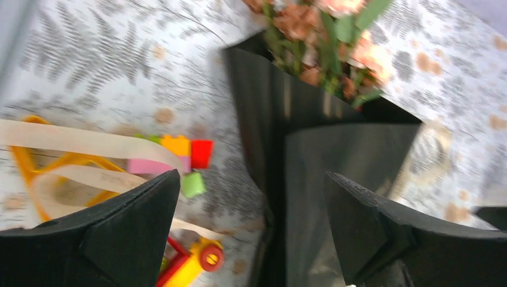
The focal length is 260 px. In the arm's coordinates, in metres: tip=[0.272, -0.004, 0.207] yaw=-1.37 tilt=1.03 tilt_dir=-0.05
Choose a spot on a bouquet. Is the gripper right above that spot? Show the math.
Bouquet: at (317, 36)
Spot straight below the gripper: (196, 175)
Error right in the picture ≈ 0.129 m
Error up in the picture ≈ 0.171 m
Picture right, in the arm's axes = (cos(yaw), sin(yaw)) = (cos(-1.37), sin(-1.37)) = (0.199, -0.980)
Picture up, in the arm's axes = (-sin(yaw), cos(yaw)) = (0.980, 0.199)
Move = error right * picture right + error up * picture up = 0.129 * (0.199, -0.980) + 0.171 * (0.980, 0.199) = (0.193, -0.092) m
Goal = tip + move = (0.272, -0.004) + (0.193, -0.092) = (0.465, -0.096) m
Distance to move = sqrt(0.193^2 + (-0.092)^2) = 0.214 m
Lined up (within 0.02 m)? 0.214 >= 0.02, so no
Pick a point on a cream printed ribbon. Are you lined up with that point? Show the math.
Cream printed ribbon: at (27, 134)
Spot straight below the gripper: (196, 175)
Error right in the picture ≈ -0.168 m
Error up in the picture ≈ 0.039 m
Picture right, in the arm's axes = (cos(yaw), sin(yaw)) = (cos(-1.37), sin(-1.37)) = (0.199, -0.980)
Picture up, in the arm's axes = (-sin(yaw), cos(yaw)) = (0.980, 0.199)
Move = error right * picture right + error up * picture up = -0.168 * (0.199, -0.980) + 0.039 * (0.980, 0.199) = (0.005, 0.172) m
Goal = tip + move = (0.272, -0.004) + (0.005, 0.172) = (0.277, 0.168) m
Distance to move = sqrt(0.005^2 + 0.172^2) = 0.172 m
Lined up (within 0.02 m)? 0.172 >= 0.02, so no
